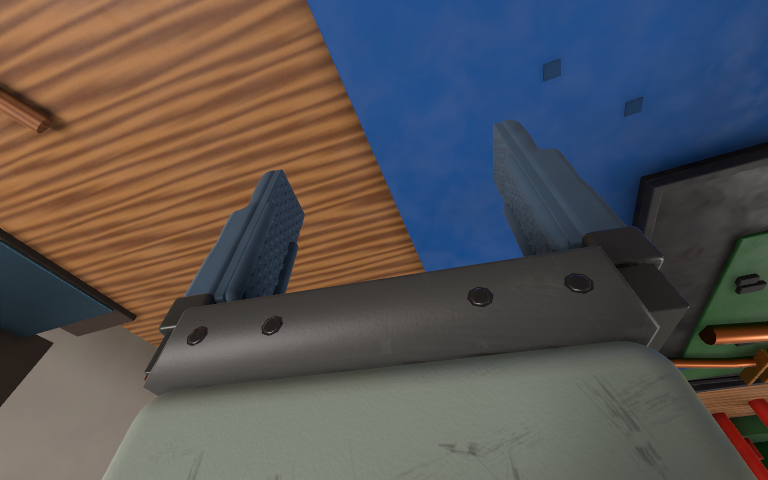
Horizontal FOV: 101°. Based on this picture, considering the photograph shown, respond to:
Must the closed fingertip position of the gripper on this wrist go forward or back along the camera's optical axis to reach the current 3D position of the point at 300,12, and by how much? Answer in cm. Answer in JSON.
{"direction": "forward", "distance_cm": 13.5}

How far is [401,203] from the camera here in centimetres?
41.2

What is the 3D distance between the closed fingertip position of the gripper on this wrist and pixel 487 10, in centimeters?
22.6

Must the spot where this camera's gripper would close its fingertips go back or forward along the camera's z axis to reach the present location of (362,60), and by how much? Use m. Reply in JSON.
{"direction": "forward", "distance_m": 0.150}

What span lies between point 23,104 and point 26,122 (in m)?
0.018

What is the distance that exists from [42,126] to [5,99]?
1.27 inches

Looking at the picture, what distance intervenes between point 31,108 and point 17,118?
0.053 feet

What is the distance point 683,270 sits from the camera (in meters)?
0.481

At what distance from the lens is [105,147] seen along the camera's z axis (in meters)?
0.372

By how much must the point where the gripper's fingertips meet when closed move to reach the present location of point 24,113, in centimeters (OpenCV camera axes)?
(-37.2, -9.9, 17.7)

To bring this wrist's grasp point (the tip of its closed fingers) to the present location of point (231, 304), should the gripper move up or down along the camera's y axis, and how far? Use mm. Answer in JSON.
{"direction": "down", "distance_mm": 46}

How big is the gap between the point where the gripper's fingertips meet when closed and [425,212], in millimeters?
276

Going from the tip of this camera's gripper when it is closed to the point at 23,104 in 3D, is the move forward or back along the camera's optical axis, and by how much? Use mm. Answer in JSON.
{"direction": "forward", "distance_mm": 178}

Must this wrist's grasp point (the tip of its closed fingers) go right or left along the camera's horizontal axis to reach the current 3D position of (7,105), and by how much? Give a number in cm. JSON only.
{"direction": "left", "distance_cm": 38.2}

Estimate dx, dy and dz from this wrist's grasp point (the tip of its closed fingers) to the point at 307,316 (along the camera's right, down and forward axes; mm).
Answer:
(-19, 47, -83)

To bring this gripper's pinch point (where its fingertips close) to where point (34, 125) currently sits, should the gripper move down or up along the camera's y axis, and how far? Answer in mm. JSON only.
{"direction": "up", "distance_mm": 88}

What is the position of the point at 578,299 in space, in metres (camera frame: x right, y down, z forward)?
(0.034, 0.011, 0.056)

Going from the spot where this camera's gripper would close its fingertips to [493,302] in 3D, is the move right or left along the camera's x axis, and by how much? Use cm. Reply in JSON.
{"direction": "right", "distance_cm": 1.8}

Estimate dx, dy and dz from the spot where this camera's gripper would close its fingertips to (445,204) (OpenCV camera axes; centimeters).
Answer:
(7.7, -1.5, 26.3)

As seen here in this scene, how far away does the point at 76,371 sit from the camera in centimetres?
105.8
